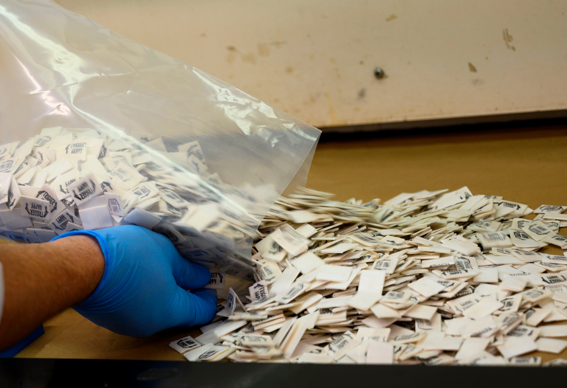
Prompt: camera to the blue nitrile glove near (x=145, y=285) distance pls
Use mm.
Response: 435 mm

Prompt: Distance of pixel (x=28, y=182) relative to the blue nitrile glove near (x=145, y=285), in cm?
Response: 16.6 cm

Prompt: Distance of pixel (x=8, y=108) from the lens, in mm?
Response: 495 mm

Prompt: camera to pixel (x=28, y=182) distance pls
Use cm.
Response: 47.1 cm

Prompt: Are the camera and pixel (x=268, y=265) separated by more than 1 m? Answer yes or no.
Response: no

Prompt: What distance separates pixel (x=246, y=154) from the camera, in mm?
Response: 528 mm

